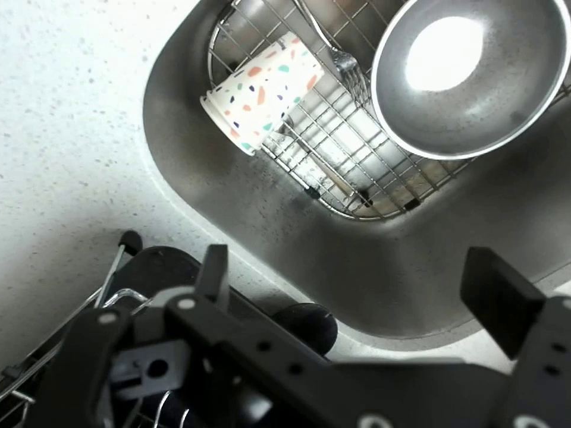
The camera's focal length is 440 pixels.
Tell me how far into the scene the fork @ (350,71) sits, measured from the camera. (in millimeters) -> Approximately 520 mm
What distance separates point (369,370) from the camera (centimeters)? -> Approximately 9.5 cm
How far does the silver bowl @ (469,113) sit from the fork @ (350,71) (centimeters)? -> Approximately 14.6 cm
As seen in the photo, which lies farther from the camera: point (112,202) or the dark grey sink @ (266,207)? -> The dark grey sink @ (266,207)
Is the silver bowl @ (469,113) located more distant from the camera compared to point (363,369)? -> Yes
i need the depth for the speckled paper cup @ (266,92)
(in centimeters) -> Approximately 45.2 cm
